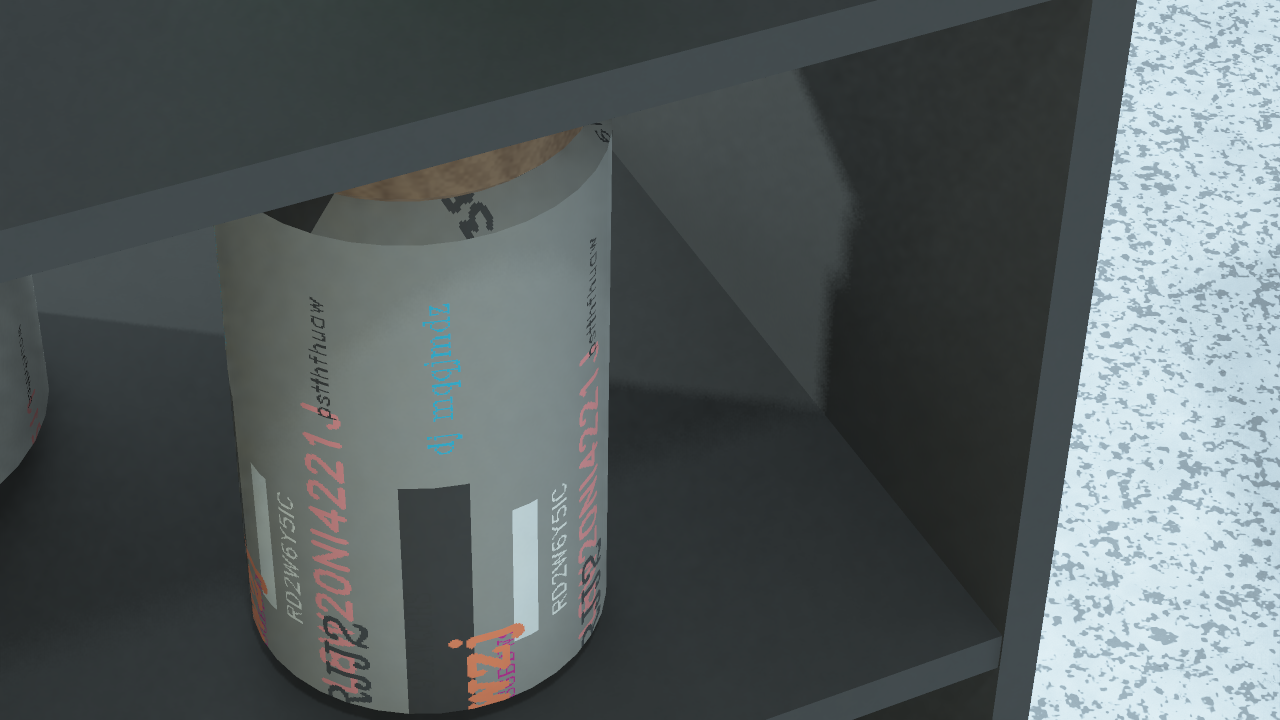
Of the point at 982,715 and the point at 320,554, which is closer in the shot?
the point at 320,554

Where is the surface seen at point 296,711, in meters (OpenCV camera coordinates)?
(-0.062, 0.063, 0.523)

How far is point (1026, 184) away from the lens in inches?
19.10

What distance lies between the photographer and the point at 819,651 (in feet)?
1.762

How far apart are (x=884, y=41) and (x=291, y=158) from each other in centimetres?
9.4

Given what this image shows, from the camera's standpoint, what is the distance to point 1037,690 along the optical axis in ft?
6.451

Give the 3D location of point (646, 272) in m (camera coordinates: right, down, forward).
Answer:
(0.001, -0.019, 0.622)

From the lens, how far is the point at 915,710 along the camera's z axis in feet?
1.926

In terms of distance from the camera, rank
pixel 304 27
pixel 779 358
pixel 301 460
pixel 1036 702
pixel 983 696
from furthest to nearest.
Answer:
pixel 1036 702 → pixel 779 358 → pixel 983 696 → pixel 301 460 → pixel 304 27

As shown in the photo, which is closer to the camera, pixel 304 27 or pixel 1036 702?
pixel 304 27

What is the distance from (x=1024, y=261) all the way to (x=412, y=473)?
0.360 ft

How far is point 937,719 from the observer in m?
0.578

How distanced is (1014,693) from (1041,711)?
1.423 m

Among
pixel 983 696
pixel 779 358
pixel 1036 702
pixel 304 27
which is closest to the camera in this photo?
pixel 304 27

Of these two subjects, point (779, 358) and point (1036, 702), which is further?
point (1036, 702)

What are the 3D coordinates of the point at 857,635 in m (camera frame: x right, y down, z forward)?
(0.040, 0.051, 0.540)

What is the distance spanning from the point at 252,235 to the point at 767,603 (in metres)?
0.139

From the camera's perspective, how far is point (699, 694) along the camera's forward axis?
52.8 centimetres

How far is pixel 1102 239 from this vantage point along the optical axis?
7.705ft

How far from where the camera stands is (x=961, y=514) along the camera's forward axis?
0.543 metres

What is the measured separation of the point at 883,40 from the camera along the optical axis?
0.436 m

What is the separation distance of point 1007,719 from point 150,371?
0.187m

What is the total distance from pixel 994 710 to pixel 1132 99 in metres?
2.000
